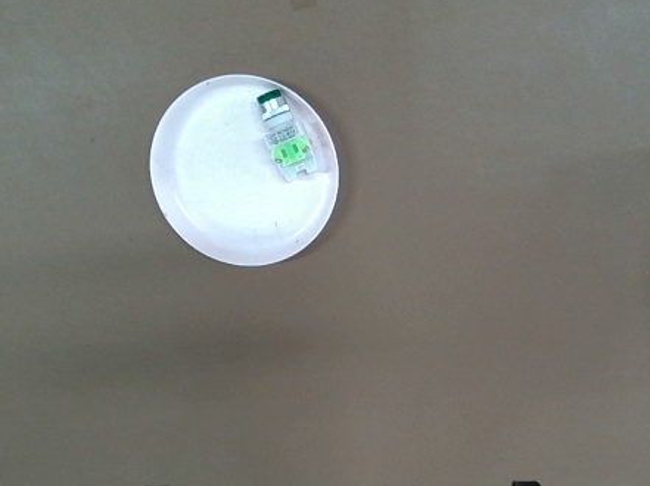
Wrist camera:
What would you say the width of the plate is? Answer: 185 millimetres
